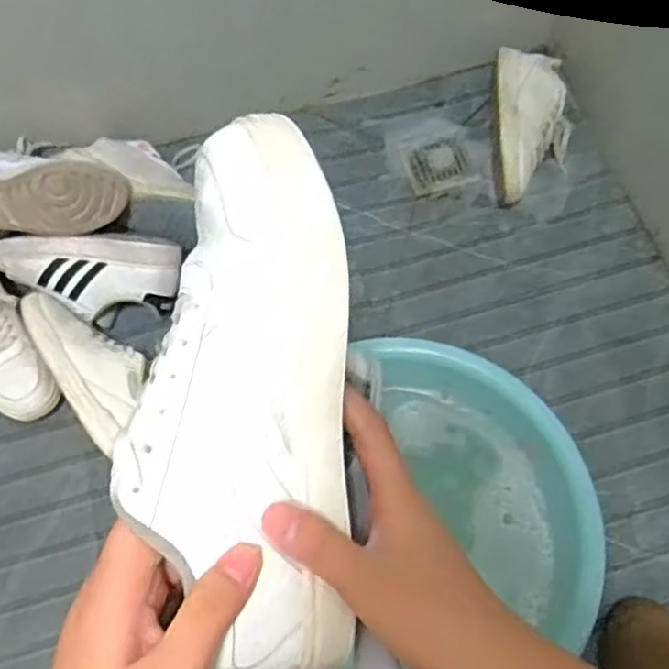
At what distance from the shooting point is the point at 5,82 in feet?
2.925

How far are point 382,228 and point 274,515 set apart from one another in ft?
2.294

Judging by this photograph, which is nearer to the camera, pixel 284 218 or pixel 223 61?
pixel 284 218

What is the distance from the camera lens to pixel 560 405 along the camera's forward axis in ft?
2.685

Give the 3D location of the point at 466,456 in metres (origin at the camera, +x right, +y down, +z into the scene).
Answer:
(0.140, 0.131, 0.728)

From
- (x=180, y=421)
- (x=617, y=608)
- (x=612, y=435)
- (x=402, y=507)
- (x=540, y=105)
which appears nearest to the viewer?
(x=180, y=421)

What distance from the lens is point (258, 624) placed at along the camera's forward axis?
0.284 metres

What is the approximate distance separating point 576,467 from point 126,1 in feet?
2.519

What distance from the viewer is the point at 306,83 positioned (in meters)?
0.978

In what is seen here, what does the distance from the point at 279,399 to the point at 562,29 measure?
2.961ft

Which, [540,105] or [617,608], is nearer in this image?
[617,608]

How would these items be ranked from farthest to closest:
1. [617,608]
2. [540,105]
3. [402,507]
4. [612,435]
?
[540,105] → [612,435] → [617,608] → [402,507]

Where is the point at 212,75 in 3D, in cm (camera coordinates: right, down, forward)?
(-17.0, -35.9, 94.7)

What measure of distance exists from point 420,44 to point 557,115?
226 millimetres

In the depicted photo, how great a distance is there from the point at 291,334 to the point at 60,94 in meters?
0.786

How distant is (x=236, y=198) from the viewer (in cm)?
29.0

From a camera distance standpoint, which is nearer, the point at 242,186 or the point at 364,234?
the point at 242,186

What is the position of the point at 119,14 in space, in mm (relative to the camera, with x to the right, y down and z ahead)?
(-274, -409, 871)

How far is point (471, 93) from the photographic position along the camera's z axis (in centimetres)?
100.4

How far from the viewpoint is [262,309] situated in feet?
0.950

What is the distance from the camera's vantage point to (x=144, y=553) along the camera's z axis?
0.266 metres

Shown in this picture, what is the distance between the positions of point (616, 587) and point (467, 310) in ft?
1.193

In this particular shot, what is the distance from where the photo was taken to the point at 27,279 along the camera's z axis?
2.823ft
